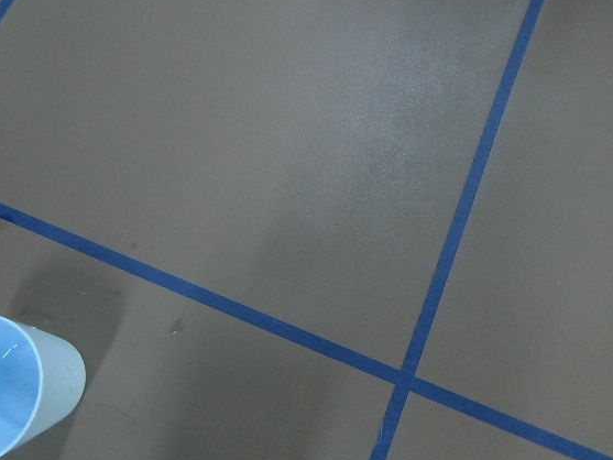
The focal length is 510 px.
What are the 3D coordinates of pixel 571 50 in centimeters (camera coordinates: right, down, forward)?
(20.8, -14.2, 39.8)

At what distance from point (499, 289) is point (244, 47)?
0.26 metres

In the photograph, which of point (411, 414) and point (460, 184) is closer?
point (411, 414)

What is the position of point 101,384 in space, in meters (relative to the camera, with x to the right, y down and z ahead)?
(-0.136, 0.103, 0.337)

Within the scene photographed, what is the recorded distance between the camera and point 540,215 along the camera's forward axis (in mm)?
367

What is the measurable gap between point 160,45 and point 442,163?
237 millimetres

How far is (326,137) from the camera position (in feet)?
1.24

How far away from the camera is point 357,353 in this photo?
13.55 inches

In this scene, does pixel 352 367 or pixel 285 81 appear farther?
pixel 285 81

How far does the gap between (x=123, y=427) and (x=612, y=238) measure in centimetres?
35.9

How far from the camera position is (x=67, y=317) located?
0.35 metres

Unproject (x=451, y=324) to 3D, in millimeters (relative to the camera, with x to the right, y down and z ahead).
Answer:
(99, 64, 350)

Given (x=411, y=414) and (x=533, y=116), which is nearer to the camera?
(x=411, y=414)

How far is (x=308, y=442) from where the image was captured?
331 millimetres

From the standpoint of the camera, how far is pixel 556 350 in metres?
0.35

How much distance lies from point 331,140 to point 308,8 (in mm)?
115

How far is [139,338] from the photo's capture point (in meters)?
0.34

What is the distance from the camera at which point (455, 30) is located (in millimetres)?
400

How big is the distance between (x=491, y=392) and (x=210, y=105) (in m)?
0.28

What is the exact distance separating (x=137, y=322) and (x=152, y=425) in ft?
0.22

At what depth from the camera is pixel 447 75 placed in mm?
391
